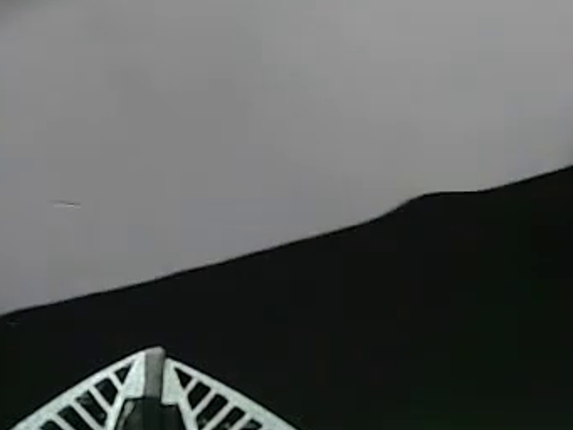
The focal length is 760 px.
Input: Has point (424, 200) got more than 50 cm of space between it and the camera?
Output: yes
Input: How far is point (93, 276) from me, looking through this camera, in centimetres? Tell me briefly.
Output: The camera is 71.2 cm from point (93, 276).
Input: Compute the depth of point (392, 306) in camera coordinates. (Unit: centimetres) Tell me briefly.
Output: I'd estimate 51.4 cm.
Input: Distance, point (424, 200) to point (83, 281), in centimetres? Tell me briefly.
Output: Roughly 32.7 cm in a straight line.
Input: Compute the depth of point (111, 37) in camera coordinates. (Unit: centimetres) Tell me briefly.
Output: Point (111, 37) sits about 59.4 cm away.
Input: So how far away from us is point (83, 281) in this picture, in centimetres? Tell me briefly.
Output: Looks like 71.5 cm.
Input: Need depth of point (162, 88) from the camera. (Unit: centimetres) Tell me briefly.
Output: Close to 61.0 cm.
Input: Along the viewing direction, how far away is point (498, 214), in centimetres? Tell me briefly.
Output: Estimated at 56.5 cm.
